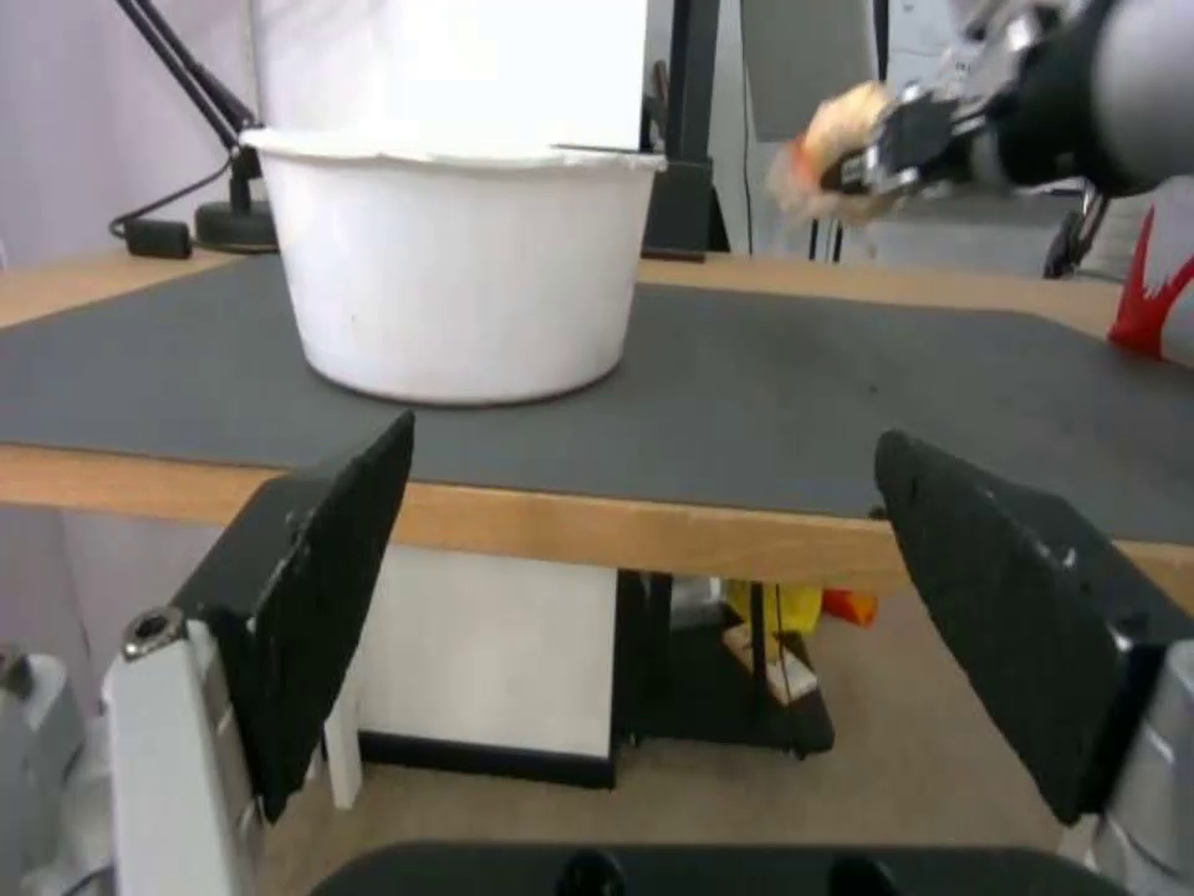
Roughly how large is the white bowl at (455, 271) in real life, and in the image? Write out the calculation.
Real size ~ 18.8 cm
Endpoints: (282, 259), (633, 285)
Size in pixels = sqrt((633 - 282)**2 + (285 - 259)**2) = 352 px
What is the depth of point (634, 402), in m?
0.345
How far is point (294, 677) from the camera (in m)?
0.088
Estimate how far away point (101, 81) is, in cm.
82.1
